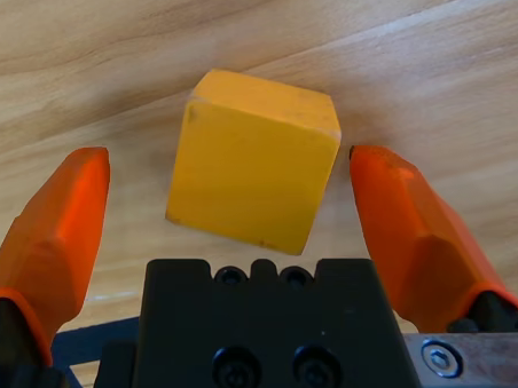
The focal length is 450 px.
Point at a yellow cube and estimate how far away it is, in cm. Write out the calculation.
Position in the image: (259, 141)
Edges: (180, 141), (327, 178)
Size in pixels = √((327 - 180)² + (178 - 141)²) = 152 px
True size ≈ 3.9 cm
Depth = focal length × true size / size in pixels = 450 × 3.9 / 152 = 11.5 cm
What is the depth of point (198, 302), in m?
0.074
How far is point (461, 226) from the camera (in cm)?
10.4
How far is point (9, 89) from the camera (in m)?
0.165
